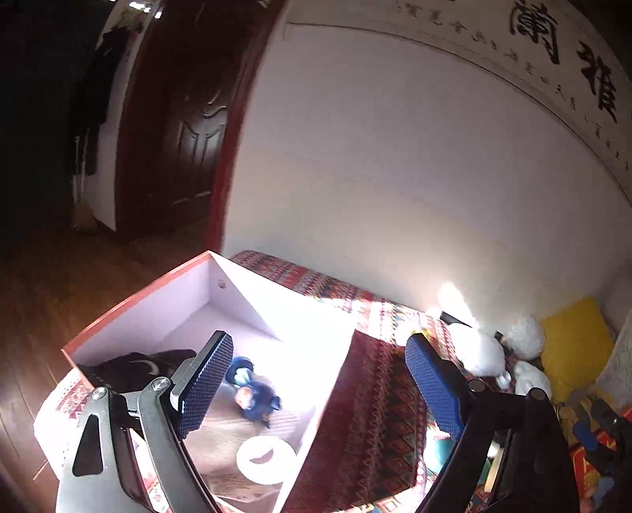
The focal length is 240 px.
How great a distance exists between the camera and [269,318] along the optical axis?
441 millimetres

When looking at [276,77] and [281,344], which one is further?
[276,77]

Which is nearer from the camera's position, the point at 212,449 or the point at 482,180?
the point at 212,449

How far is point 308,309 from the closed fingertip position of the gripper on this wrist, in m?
0.281

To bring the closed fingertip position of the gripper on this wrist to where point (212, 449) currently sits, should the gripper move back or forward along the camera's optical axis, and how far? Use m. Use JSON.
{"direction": "forward", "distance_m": 0.092}

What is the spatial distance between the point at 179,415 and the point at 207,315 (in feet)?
1.428

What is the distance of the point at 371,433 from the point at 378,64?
87.3 centimetres

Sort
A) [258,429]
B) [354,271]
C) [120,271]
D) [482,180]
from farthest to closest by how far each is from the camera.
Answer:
[120,271] → [354,271] → [482,180] → [258,429]

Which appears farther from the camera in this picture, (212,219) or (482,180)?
(212,219)

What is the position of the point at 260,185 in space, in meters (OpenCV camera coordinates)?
(-0.190, -0.269, 0.763)

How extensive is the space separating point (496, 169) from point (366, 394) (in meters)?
0.677

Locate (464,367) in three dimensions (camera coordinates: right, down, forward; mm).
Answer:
(376, 257, 513)

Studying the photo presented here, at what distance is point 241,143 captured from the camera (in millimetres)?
720

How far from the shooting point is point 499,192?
1.803 feet

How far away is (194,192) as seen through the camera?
1.749 meters

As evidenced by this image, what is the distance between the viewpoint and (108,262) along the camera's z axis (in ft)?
3.652

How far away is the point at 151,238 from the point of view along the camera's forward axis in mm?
1480

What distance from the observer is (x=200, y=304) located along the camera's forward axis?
0.454 metres

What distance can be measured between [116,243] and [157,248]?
32.2 cm

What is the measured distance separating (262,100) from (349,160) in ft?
1.151

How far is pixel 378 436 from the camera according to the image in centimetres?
32.9

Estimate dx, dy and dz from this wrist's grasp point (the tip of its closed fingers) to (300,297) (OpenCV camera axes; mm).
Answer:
(-29, 15, 275)

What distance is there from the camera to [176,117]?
1185 millimetres

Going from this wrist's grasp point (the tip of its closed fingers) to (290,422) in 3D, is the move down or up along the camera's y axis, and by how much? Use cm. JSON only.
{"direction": "down", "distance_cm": 18.9}

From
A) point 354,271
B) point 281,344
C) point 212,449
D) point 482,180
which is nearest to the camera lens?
point 212,449

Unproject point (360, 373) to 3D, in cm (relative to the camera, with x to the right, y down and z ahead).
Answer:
(8.2, 20.9, 44.7)

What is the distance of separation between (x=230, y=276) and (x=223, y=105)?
176.8cm
